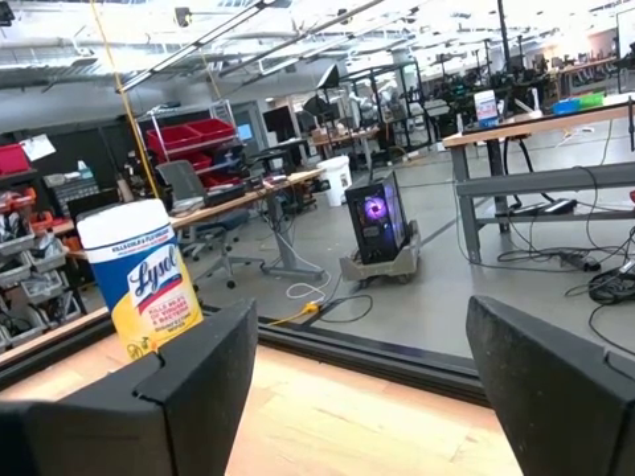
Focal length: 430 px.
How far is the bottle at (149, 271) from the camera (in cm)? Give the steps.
Actual size: about 10.2 cm
Edges: (100, 292), (181, 259)
Apparent size = sqrt((181 - 100)^2 + (292 - 259)^2) = 87 px
Distance = focal length * actual size / apparent size = 430 * 10.2 / 87 = 50.4 cm
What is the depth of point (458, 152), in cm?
229.5
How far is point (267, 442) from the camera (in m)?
0.375
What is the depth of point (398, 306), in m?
2.333
